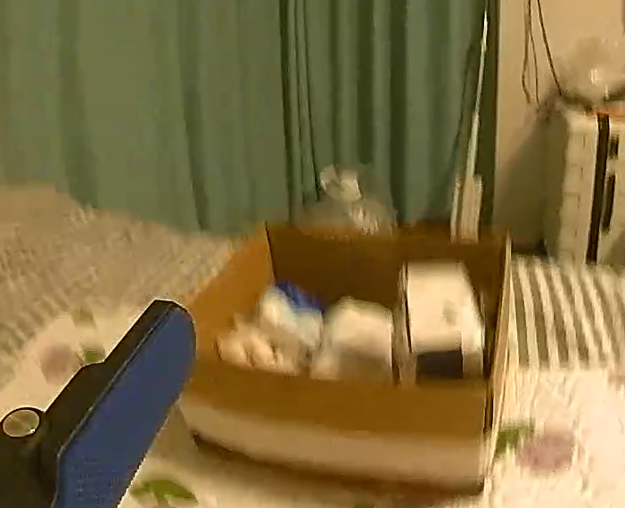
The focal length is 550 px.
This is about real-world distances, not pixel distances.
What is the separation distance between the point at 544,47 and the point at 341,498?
6.504 ft

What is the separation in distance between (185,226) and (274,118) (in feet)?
2.42

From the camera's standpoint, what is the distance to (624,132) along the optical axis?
1.51 meters

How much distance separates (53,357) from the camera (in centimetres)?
48.2

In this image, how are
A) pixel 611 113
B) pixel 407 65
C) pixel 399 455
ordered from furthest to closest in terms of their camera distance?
1. pixel 407 65
2. pixel 611 113
3. pixel 399 455

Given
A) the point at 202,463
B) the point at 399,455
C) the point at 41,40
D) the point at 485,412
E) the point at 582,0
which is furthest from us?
the point at 582,0

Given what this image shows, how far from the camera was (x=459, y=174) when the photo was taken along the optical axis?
218.6 centimetres

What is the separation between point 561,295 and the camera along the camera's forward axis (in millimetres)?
516

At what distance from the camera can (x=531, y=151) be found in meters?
2.03

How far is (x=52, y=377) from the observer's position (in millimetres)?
461

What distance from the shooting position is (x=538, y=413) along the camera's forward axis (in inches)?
15.57

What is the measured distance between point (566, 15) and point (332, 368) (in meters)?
1.93

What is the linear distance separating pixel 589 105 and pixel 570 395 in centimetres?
151.7

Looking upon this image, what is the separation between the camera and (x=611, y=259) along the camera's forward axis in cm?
170.4

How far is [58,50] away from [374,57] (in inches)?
54.63

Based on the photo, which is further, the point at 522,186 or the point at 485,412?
the point at 522,186

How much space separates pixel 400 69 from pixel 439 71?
0.521 feet

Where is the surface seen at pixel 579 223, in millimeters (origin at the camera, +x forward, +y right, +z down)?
(1694, 892, -83)

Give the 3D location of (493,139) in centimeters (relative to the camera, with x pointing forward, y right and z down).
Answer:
(208.2, 72.2, -45.2)

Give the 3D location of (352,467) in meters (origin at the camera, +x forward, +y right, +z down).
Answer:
(0.343, 0.021, 0.141)

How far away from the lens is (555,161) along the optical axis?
1768mm

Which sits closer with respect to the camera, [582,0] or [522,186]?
[582,0]
